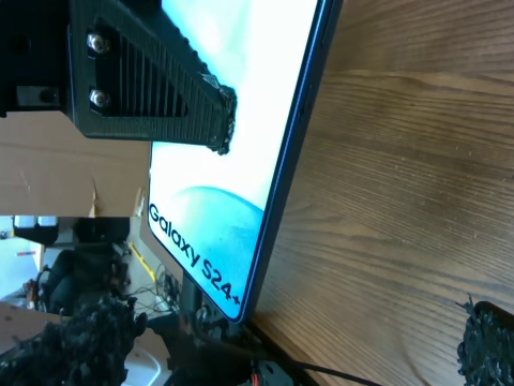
<question>How far is the phone seen at x=260, y=39 laterally from where the fingertips are, in centimeters? No need to be exact. Count right as positive.</question>
<answer>-1</answer>
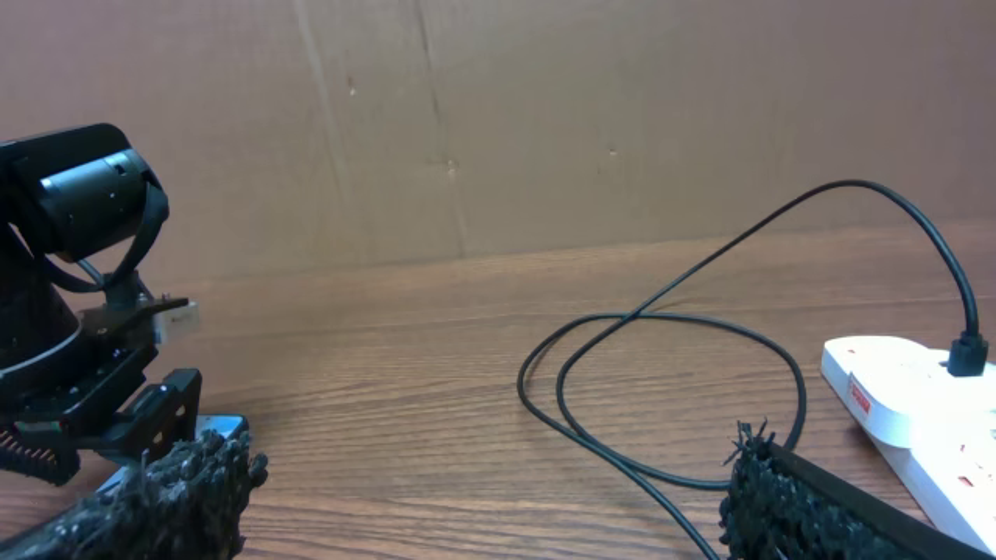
<question>How far is the white adapter block seen at x=922, y=409 laterally from where the fingertips are, in centimeters? No need to be exact. Count right as positive.</question>
<answer>22</answer>
